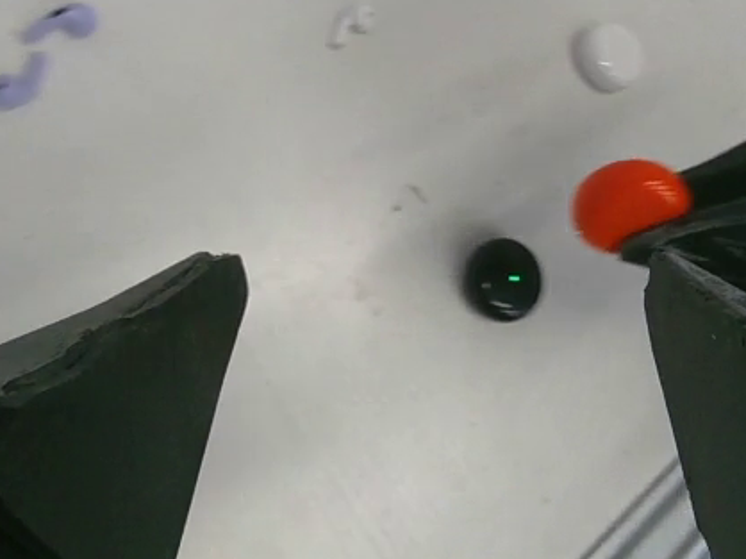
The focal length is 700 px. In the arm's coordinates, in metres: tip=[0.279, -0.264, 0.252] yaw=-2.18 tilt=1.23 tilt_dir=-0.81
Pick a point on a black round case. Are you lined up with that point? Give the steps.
Black round case: at (504, 279)
Going straight down, the gripper lands at: (219, 340)
Offset right in the picture ≈ 0.150 m
Offset up in the picture ≈ 0.039 m
Picture right, in the arm's axes = (cos(yaw), sin(yaw)) = (cos(-2.18), sin(-2.18)) = (-0.572, -0.820)
Picture up, in the arm's axes = (-sin(yaw), cos(yaw)) = (0.820, -0.572)
Move = offset right × picture right + offset up × picture up = 0.150 × (-0.572, -0.820) + 0.039 × (0.820, -0.572) = (-0.054, -0.145) m
Target = tip + move = (0.279, -0.264) + (-0.054, -0.145) = (0.225, -0.409) m
Distance to move = √((-0.054)² + (-0.145)²) = 0.155 m
Lined up (within 0.02 m)? 0.155 ≥ 0.02, so no
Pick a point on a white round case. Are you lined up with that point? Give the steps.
White round case: at (607, 56)
Going straight down, the gripper lands at: (219, 340)
Offset right in the picture ≈ 0.242 m
Offset up in the picture ≈ 0.204 m
Picture right, in the arm's axes = (cos(yaw), sin(yaw)) = (cos(-2.18), sin(-2.18)) = (-0.572, -0.820)
Picture up, in the arm's axes = (-sin(yaw), cos(yaw)) = (0.820, -0.572)
Move = offset right × picture right + offset up × picture up = 0.242 × (-0.572, -0.820) + 0.204 × (0.820, -0.572) = (0.029, -0.315) m
Target = tip + move = (0.279, -0.264) + (0.029, -0.315) = (0.308, -0.579) m
Distance to move = √(0.029² + (-0.315)²) = 0.316 m
Lined up (within 0.02 m)? 0.316 ≥ 0.02, so no
